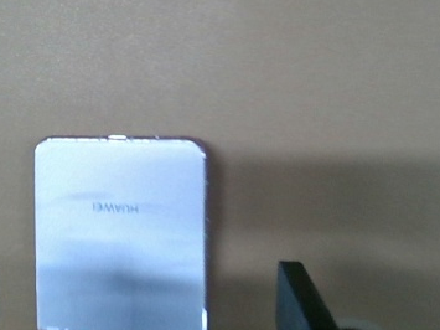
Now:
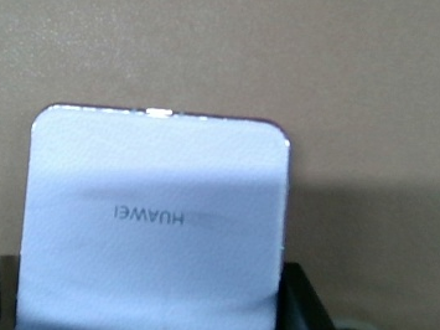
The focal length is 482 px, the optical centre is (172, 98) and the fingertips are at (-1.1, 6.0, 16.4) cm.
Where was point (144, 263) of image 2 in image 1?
[115, 239]
